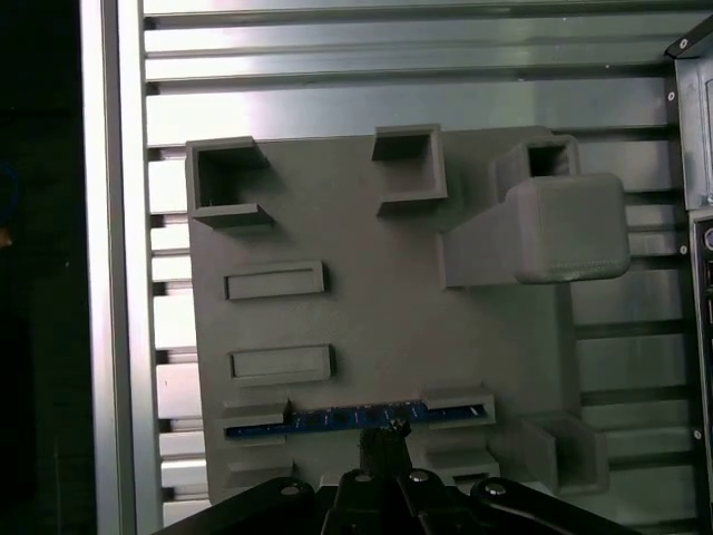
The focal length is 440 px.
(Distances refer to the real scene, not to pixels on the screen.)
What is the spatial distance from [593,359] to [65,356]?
1.165 metres

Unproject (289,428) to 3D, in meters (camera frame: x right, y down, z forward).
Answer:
(-0.034, 0.079, 0.226)

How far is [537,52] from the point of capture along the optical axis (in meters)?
0.268

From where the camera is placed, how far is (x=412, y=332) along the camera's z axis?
0.253 meters

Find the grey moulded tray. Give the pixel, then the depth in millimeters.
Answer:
(368, 313), 253 millimeters

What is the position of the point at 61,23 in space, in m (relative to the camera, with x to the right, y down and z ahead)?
(-0.729, -0.621, 1.086)

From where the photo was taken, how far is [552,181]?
11.9 cm

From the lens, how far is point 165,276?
25.8 cm

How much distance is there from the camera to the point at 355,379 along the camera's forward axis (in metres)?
0.252

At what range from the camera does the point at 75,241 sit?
41.97 inches

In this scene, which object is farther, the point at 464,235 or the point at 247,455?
the point at 247,455

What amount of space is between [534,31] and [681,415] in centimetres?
25.0

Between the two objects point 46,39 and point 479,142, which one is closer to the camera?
point 479,142

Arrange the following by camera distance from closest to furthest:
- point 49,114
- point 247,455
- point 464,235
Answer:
point 464,235 < point 247,455 < point 49,114

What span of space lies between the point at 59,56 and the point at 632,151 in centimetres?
130.0

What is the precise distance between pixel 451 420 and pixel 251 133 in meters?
0.197

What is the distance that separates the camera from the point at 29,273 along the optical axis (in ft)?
3.490

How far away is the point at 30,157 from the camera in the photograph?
1.072 meters
